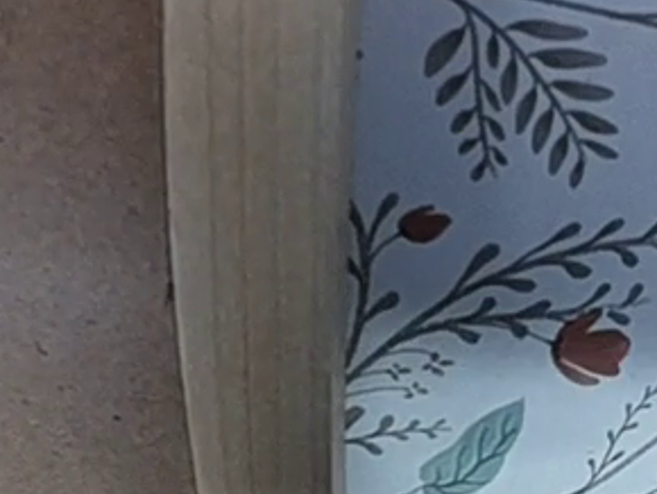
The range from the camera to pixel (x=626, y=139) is 10 cm.
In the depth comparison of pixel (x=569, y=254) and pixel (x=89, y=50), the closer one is pixel (x=89, y=50).
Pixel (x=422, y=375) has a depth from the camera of 12 cm.
